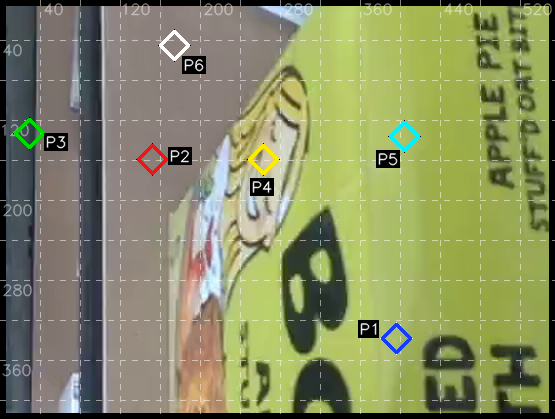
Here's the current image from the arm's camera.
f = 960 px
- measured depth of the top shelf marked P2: 0.298 m.
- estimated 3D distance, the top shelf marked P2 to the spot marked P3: 0.788 m.
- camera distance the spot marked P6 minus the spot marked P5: 0.184 m.
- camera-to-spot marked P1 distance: 0.120 m.
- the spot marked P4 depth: 0.179 m.
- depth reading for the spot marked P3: 1.047 m.
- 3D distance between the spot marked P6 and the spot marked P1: 0.209 m.
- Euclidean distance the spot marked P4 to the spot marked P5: 0.055 m.
